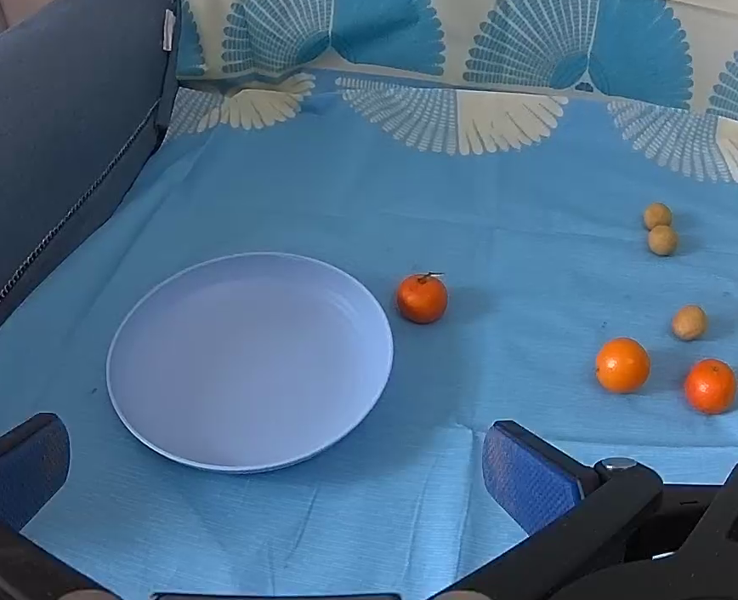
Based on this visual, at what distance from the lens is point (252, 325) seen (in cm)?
46.3

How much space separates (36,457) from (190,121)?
66.2 cm

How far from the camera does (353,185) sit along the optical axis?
1.952 feet

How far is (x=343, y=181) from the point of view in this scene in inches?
23.69

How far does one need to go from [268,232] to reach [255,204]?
1.70 inches

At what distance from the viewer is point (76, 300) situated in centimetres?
47.6

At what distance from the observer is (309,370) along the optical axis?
1.427 feet

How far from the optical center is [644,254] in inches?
20.34

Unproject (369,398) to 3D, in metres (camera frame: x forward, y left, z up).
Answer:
(0.402, -0.001, -0.062)

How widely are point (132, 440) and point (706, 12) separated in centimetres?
71.3

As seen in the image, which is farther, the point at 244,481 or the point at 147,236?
the point at 147,236

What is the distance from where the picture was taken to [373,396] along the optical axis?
399 mm

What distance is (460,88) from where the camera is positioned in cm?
70.0

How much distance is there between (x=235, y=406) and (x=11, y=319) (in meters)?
0.197

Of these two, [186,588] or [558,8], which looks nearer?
[186,588]

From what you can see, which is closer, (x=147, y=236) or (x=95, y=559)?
(x=95, y=559)

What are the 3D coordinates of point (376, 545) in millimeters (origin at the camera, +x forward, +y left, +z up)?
(349, -7, -140)
